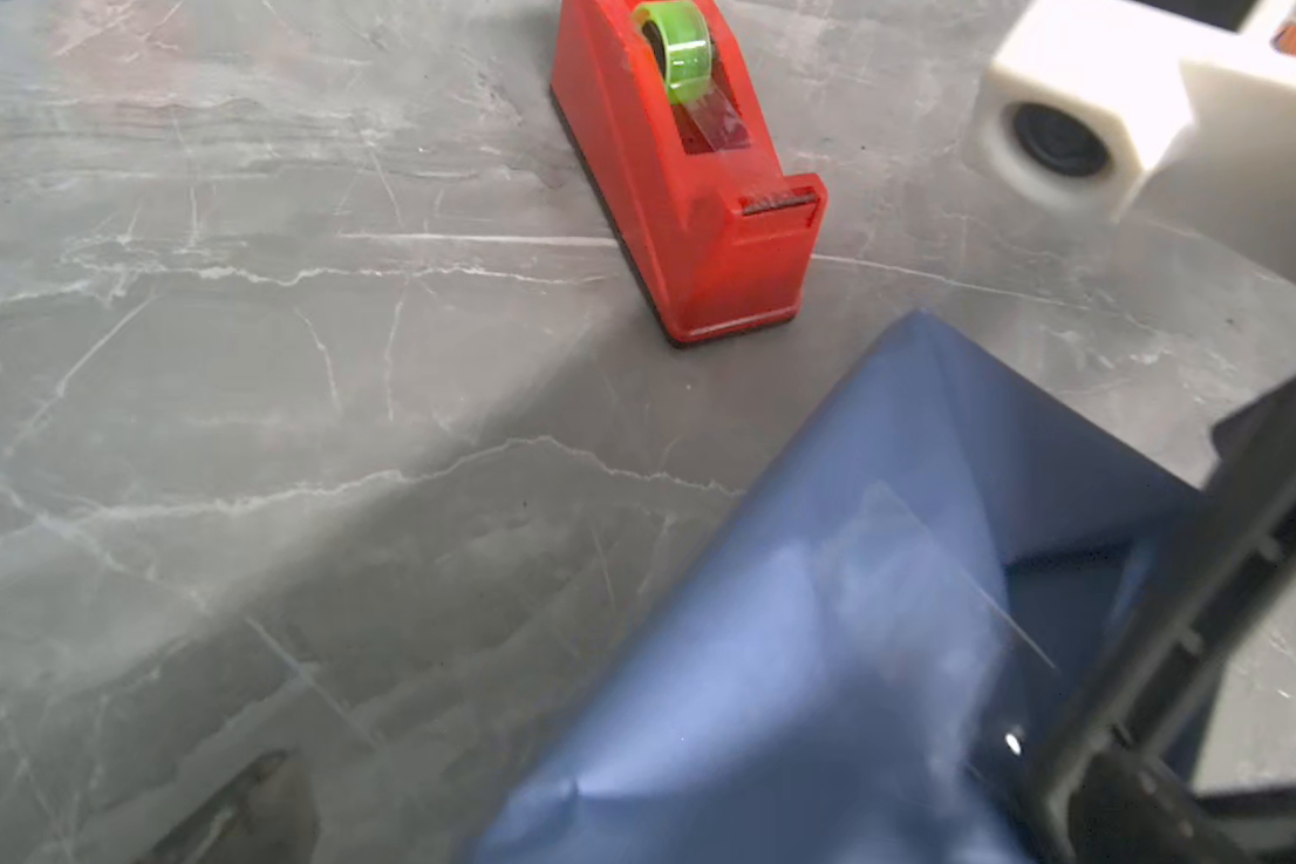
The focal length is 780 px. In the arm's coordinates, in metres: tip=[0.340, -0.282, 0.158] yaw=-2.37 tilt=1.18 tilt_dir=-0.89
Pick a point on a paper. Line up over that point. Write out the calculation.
Paper: pixel (778, 733)
Where the gripper would land: (672, 823)
Offset right in the image ≈ 0.015 m
Offset up in the image ≈ 0.012 m
Image right, in the arm's axes = (cos(yaw), sin(yaw)) = (cos(-2.37), sin(-2.37)) = (-0.717, -0.697)
Image up, in the arm's axes = (-sin(yaw), cos(yaw)) = (0.697, -0.717)
Move = offset right × image right + offset up × image up = 0.015 × (-0.717, -0.697) + 0.012 × (0.697, -0.717) = (-0.002, -0.019) m
New position = tip + move = (0.340, -0.282) + (-0.002, -0.019) = (0.338, -0.301) m
Distance to move = √((-0.002)² + (-0.019)²) = 0.019 m
Lined up before the move (within 0.02 m)? 0.019 < 0.02, so yes
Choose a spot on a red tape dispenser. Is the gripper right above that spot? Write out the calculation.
Red tape dispenser: pixel (694, 149)
Where the gripper would land: (672, 823)
Offset right in the image ≈ 0.019 m
Offset up in the image ≈ 0.233 m
Image right, in the arm's axes = (cos(yaw), sin(yaw)) = (cos(-2.37), sin(-2.37)) = (-0.717, -0.697)
Image up, in the arm's axes = (-sin(yaw), cos(yaw)) = (0.697, -0.717)
Move = offset right × image right + offset up × image up = 0.019 × (-0.717, -0.697) + 0.233 × (0.697, -0.717) = (0.149, -0.180) m
New position = tip + move = (0.340, -0.282) + (0.149, -0.180) = (0.489, -0.462) m
Distance to move = √(0.149² + (-0.180)²) = 0.234 m
Lined up (within 0.02 m)? 0.234 ≥ 0.02, so no
